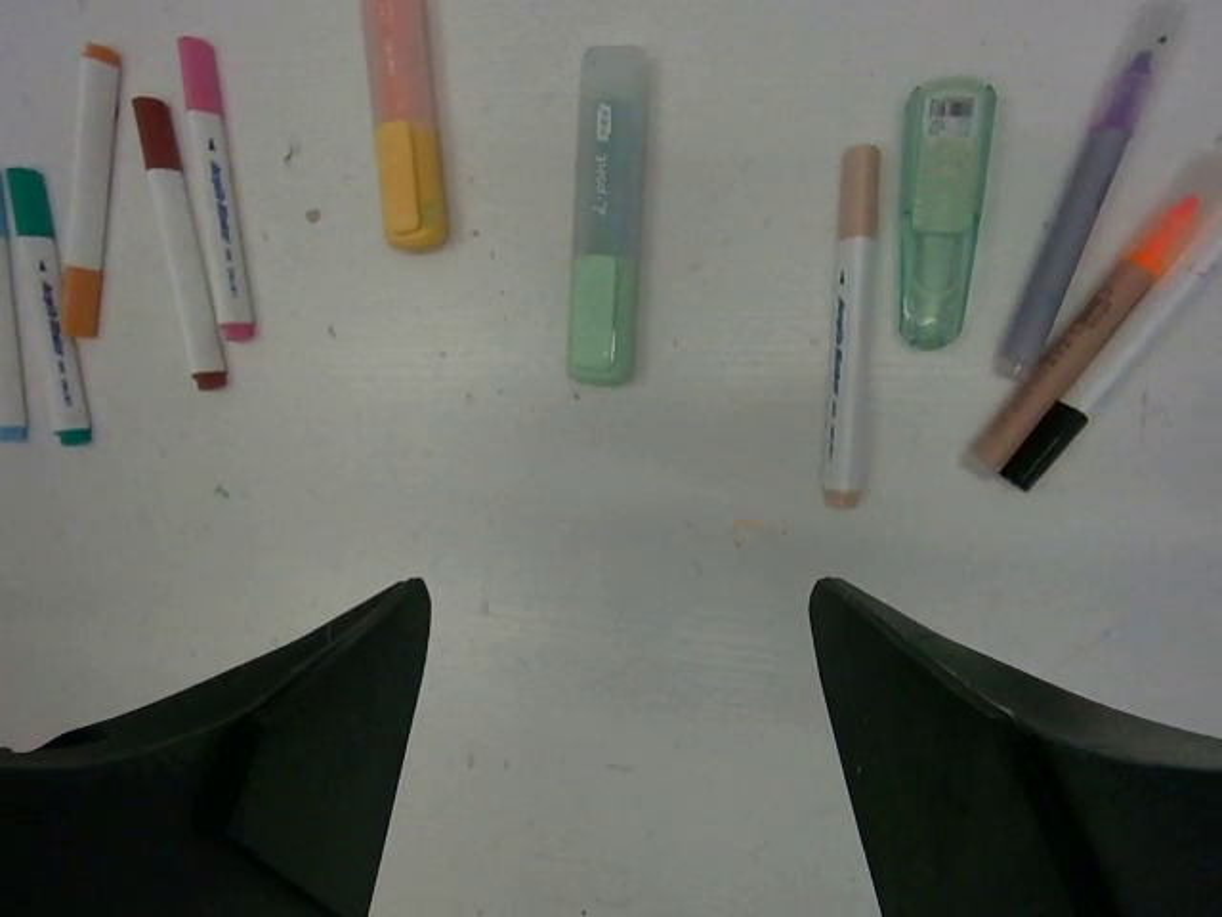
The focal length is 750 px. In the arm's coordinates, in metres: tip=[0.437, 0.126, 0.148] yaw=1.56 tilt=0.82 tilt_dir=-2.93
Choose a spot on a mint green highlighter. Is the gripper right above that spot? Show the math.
Mint green highlighter: at (948, 119)
Going straight down, the gripper lands at: (705, 489)
Offset right in the image: about 0.080 m
Offset up in the image: about 0.124 m
Image right, in the arm's axes = (cos(yaw), sin(yaw)) = (cos(1.56), sin(1.56)) = (0.011, 1.000)
Image up, in the arm's axes = (-sin(yaw), cos(yaw)) = (-1.000, 0.011)
Move = offset right * image right + offset up * image up = 0.080 * (0.011, 1.000) + 0.124 * (-1.000, 0.011) = (-0.123, 0.081) m
Target = tip + move = (0.437, 0.126) + (-0.123, 0.081) = (0.314, 0.207) m
Distance to move = sqrt((-0.123)^2 + 0.081^2) = 0.147 m
Lined up (within 0.02 m)? 0.147 >= 0.02, so no
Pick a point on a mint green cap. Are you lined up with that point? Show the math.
Mint green cap: at (31, 201)
Going straight down, the gripper lands at: (705, 489)
Offset right in the image: about -0.294 m
Offset up in the image: about 0.121 m
Image right, in the arm's axes = (cos(yaw), sin(yaw)) = (cos(1.56), sin(1.56)) = (0.011, 1.000)
Image up, in the arm's axes = (-sin(yaw), cos(yaw)) = (-1.000, 0.011)
Move = offset right * image right + offset up * image up = -0.294 * (0.011, 1.000) + 0.121 * (-1.000, 0.011) = (-0.124, -0.293) m
Target = tip + move = (0.437, 0.126) + (-0.124, -0.293) = (0.313, -0.167) m
Distance to move = sqrt((-0.124)^2 + (-0.293)^2) = 0.318 m
Lined up (within 0.02 m)? 0.318 >= 0.02, so no
